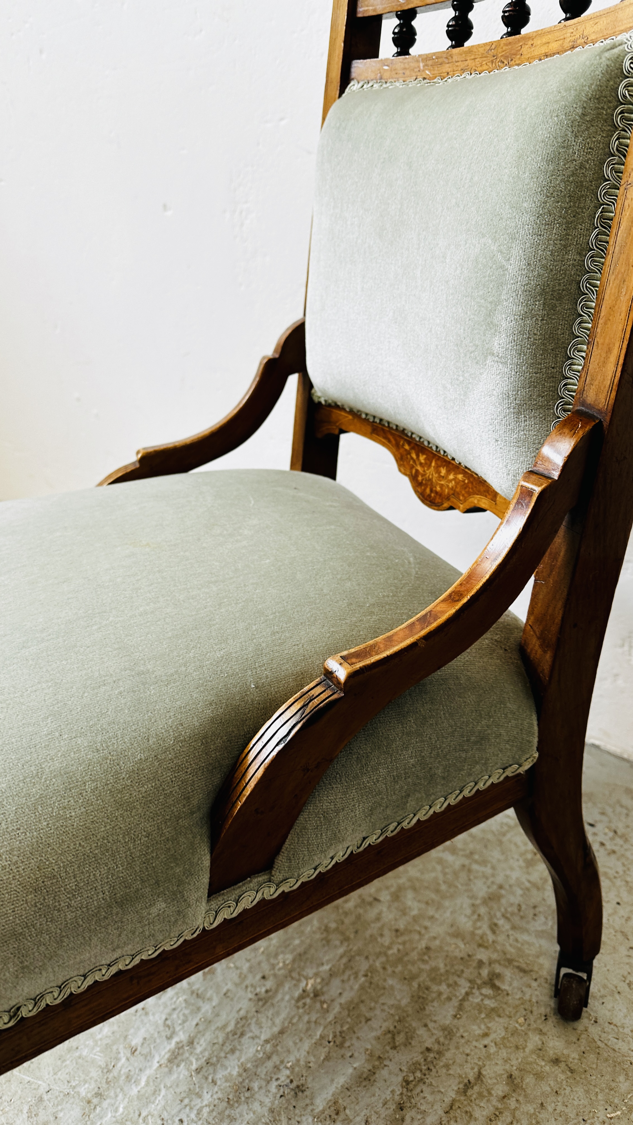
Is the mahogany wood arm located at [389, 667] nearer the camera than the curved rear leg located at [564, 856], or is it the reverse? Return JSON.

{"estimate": "mahogany wood arm"}

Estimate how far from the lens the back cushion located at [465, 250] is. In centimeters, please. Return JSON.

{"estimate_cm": 85.3}

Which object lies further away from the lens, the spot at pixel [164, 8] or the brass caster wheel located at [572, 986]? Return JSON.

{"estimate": "spot at pixel [164, 8]"}

